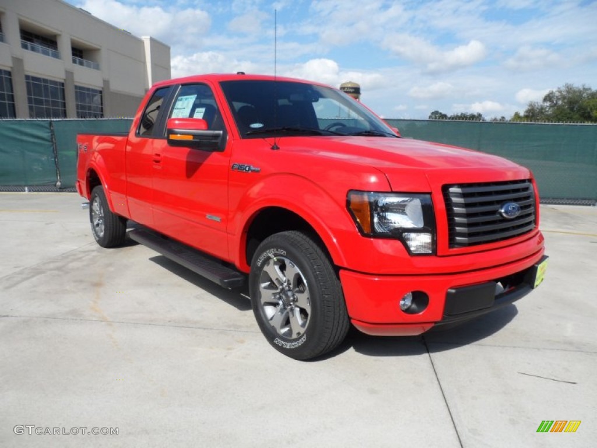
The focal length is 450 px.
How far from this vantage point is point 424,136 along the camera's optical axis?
35.0ft

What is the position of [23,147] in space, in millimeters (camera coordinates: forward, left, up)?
(11531, 7029, 1956)

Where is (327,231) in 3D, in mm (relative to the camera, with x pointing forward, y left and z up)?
(2637, -168, -46)

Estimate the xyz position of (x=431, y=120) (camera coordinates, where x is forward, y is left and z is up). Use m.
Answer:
(10.41, -3.06, 2.38)

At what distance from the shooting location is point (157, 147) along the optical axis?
4.31 meters

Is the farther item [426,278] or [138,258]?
[138,258]

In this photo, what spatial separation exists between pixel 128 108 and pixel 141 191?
5449 centimetres

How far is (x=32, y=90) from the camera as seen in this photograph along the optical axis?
124 ft

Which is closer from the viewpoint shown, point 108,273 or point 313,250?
point 313,250

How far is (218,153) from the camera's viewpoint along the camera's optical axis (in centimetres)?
353

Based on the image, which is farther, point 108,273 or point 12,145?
point 12,145

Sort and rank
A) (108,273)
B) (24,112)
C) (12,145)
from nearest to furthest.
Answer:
(108,273) < (12,145) < (24,112)

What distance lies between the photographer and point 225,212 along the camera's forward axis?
11.4ft

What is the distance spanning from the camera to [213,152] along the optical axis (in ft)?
11.8

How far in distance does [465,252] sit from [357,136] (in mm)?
1508

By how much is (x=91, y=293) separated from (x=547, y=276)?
15.7ft

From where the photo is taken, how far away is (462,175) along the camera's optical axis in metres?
2.68

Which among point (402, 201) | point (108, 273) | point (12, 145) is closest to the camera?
point (402, 201)

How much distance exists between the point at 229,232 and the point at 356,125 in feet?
5.14

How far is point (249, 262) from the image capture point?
11.6 feet

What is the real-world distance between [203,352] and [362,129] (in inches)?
91.1

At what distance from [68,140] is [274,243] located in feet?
34.2

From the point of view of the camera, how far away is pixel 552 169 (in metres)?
10.5
